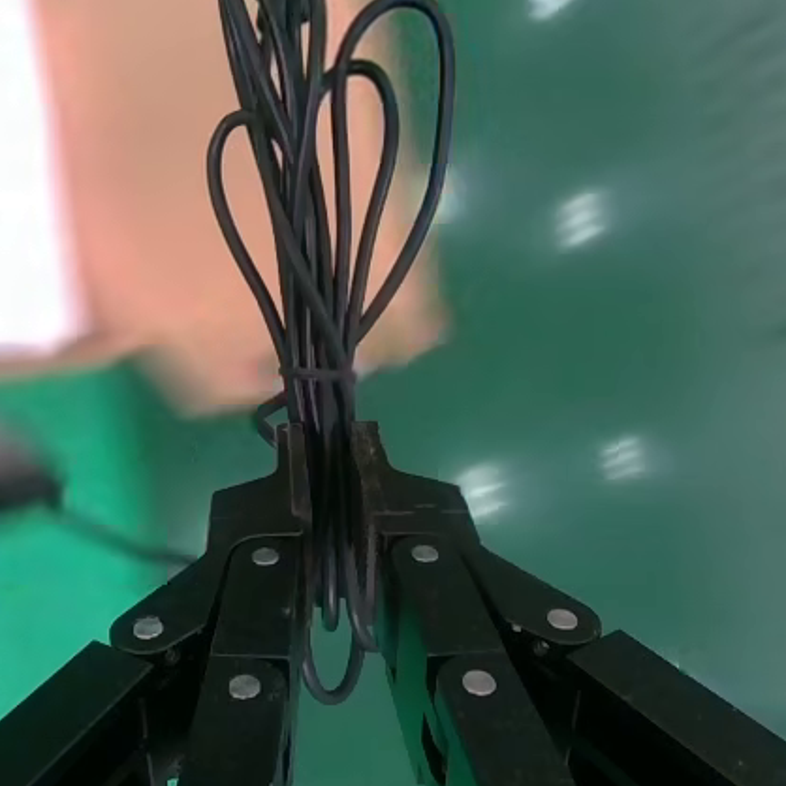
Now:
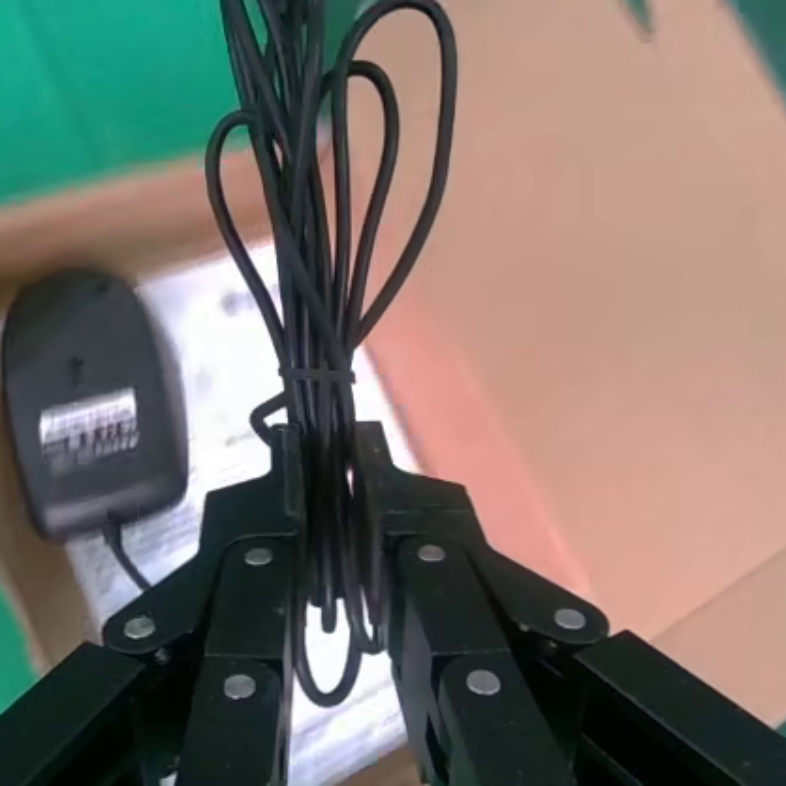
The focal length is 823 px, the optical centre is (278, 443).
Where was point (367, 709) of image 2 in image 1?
[42, 291]
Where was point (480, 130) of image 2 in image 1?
out of view
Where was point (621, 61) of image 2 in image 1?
out of view
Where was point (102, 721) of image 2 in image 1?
on the gripper
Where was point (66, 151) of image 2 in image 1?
out of view
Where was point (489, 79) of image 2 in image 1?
out of view
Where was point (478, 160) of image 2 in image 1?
out of view
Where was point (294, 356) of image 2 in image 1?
on the gripper
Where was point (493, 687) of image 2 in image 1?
on the gripper
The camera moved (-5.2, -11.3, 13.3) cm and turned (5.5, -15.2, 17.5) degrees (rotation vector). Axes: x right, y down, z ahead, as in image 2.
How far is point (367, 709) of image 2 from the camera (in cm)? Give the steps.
In image 1: (42, 291)
Lens distortion: small
With the camera's turn undone = (42, 291) rotated by (-5.5, 15.2, -17.5) degrees = (244, 417)
Disparity in y = 417 − 709 = -292 px
Pixels from centre = 417 − 443 = -26 px
Depth = (focal length × move down − pixels from centre × move ahead) / disparity = (823 × (-11.3) − (-26) × 13.3) / (-292) = (-9299.9 − (-345.8)) / (-292) = -8954.1 / (-292) = 30.7 cm
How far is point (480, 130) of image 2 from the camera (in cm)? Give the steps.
In image 1: out of view, so can't triangulate
Depth by eye ≈ 33.4 cm
